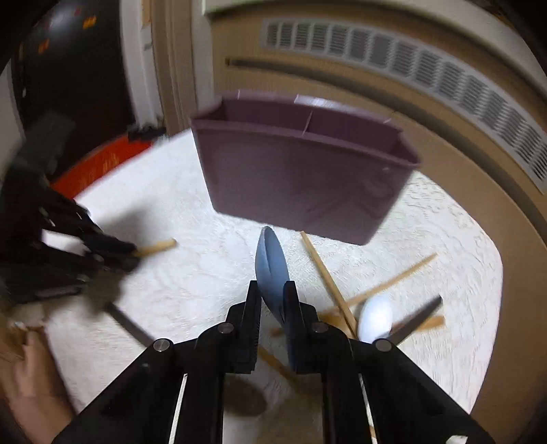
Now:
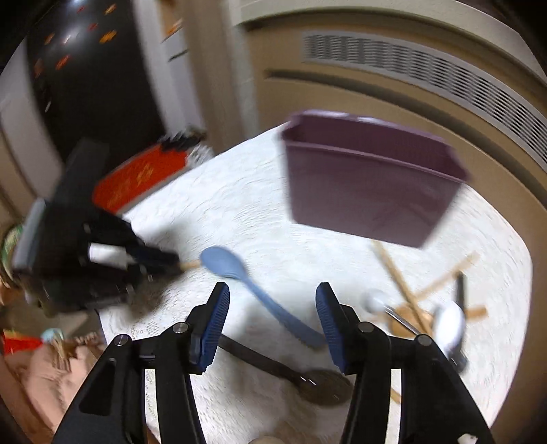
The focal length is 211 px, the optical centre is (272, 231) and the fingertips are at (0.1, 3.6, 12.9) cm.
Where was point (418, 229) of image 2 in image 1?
[361, 223]
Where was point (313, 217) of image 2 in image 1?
[231, 206]
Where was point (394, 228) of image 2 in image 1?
[331, 221]
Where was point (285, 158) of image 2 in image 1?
[196, 140]
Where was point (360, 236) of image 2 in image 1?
[288, 229]
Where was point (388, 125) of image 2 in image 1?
[327, 106]
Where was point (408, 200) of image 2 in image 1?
[348, 189]
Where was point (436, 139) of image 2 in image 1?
[383, 122]
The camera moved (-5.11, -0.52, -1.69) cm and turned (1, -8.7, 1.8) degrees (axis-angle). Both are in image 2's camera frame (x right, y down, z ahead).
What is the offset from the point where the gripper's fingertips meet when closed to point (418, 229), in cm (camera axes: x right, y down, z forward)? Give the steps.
Same point in image 1: (361, 223)
Lens distortion: too large to triangulate
Estimated depth: about 17.4 cm
Right of the camera: about 14.5 cm
Down from the camera: about -0.2 cm
Offset = (right, down, depth) - fingertips = (14.5, -0.2, 17.4) - (0.1, 3.6, 12.9) = (14.4, -3.8, 4.5) cm
Between the fingers? no
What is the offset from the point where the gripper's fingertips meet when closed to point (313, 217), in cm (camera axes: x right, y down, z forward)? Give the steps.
Same point in image 1: (231, 206)
Lens distortion: small
Without the rotation = (231, 206) rotated by (-1, 8.7, -1.8) degrees = (263, 211)
Disparity in x = 263 - 313 = -50 px
Pixels from centre = 263 - 272 = -9 px
Depth = (focal length * move right - pixels from centre * move ahead) / disparity = (211 * (-5.11) - (-9) * (-1.69)) / (-50) = (-1078.21 - 15.21) / (-50) = -1093.42 / (-50) = 21.9 cm
Right of the camera = (x - centre x) * depth / focal length = (313 - 272) * 21.9 / 211 = 4.3 cm
Down from the camera = (y - centre y) * depth / focal length = (217 - 231) * 21.9 / 211 = -1.5 cm
Offset = (right, down, depth) - fingertips = (4.3, -1.5, 21.9) - (0.1, 3.6, 12.9) = (4.2, -5.1, 9.0) cm
Between the fingers? no
